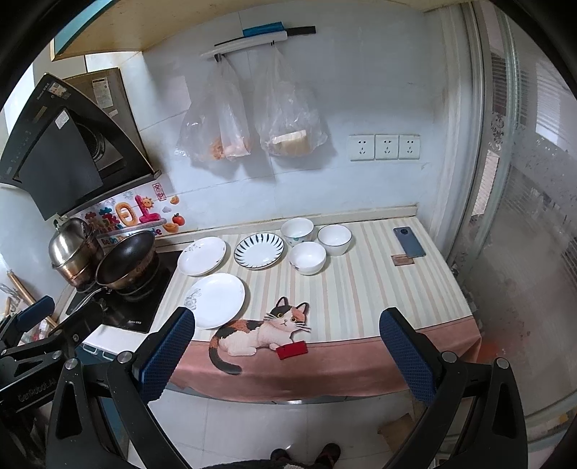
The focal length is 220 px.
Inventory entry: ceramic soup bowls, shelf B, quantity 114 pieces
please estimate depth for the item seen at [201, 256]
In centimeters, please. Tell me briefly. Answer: About 83.2 cm from the camera.
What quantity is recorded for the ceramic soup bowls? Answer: 114 pieces
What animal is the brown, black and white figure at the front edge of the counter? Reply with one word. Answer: Cat
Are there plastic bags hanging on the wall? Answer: Yes, plastic bags are hanging on the wall above the counter.
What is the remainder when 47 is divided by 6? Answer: The remainder when 47 is divided by 6 is 5.
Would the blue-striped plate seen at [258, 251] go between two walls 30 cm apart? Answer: yes
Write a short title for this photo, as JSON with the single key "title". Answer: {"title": "Kitchen Counter with Dishes"}
